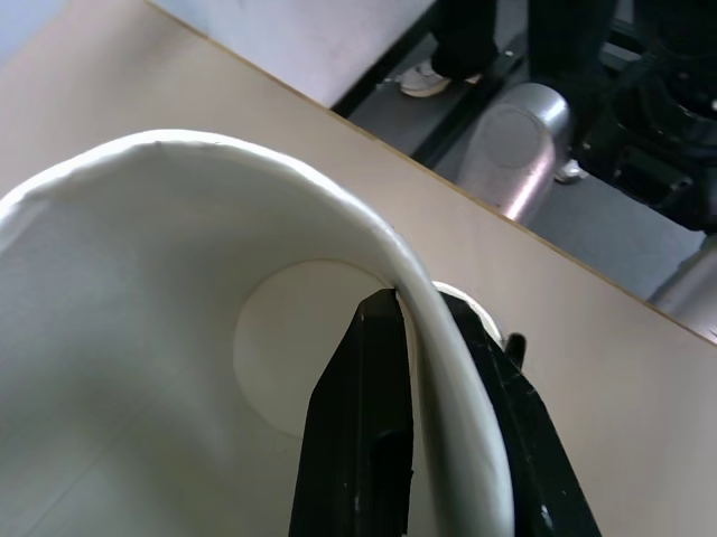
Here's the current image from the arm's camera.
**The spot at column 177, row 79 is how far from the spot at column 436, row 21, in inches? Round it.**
32 inches.

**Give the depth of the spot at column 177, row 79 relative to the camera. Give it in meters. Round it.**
0.36 meters.

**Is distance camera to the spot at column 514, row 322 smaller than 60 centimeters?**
Yep.

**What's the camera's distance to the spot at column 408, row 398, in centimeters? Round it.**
6 centimeters.

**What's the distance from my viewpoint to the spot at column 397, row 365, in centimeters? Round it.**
7 centimeters.

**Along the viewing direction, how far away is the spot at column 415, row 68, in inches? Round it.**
43 inches.

